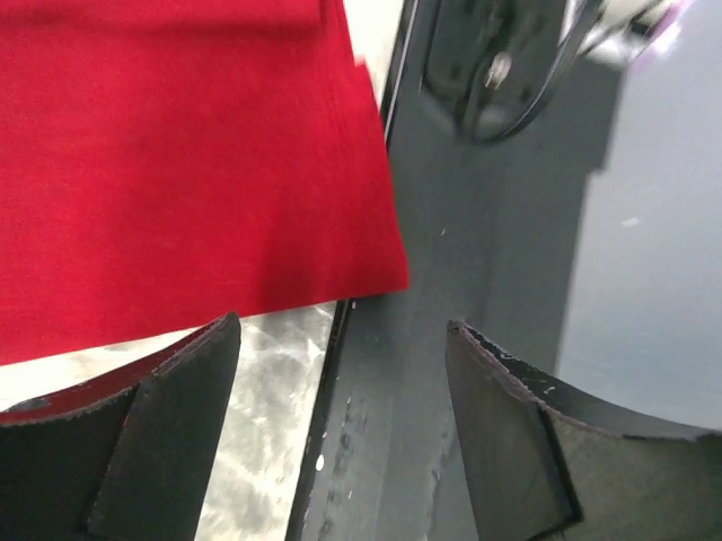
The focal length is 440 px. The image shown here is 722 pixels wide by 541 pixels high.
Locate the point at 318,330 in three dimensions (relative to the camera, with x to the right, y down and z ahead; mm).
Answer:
(-20, 28, 217)

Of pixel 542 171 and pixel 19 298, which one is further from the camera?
pixel 542 171

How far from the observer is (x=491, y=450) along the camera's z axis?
0.309 ft

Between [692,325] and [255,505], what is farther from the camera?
[692,325]

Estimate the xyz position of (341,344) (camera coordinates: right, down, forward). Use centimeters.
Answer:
(-0.9, 3.5, 21.7)

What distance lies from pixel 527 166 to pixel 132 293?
20.7 cm

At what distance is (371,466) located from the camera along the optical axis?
0.710 feet

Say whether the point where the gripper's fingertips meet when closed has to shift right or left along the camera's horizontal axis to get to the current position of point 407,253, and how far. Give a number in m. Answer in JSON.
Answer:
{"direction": "right", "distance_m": 0.030}

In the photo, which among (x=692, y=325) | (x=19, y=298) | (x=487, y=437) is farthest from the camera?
(x=692, y=325)

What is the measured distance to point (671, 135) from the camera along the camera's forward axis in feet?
0.816

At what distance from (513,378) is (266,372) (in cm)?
14.5

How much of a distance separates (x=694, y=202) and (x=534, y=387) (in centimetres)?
23.6

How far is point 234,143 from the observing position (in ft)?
0.697

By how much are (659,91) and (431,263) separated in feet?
0.551

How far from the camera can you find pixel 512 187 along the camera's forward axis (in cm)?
23.2

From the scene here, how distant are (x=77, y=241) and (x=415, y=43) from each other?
191 mm

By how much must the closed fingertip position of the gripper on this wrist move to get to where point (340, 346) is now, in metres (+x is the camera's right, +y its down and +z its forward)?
(-0.004, 0.018, 0.068)

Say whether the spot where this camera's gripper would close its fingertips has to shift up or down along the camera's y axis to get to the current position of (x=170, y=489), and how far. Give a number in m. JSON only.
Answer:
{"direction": "down", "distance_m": 0.029}

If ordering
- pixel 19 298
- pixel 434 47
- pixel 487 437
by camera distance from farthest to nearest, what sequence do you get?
pixel 434 47, pixel 19 298, pixel 487 437

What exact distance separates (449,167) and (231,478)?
0.614ft

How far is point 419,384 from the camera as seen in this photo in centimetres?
22.1

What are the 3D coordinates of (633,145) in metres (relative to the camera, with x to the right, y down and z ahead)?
(0.153, -0.071, 0.245)

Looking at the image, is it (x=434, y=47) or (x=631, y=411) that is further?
(x=434, y=47)

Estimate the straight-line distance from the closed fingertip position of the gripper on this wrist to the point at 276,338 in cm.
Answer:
7.4

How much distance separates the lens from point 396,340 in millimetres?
220

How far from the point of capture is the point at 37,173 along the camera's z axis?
0.643ft

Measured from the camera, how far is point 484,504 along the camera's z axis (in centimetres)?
9.9
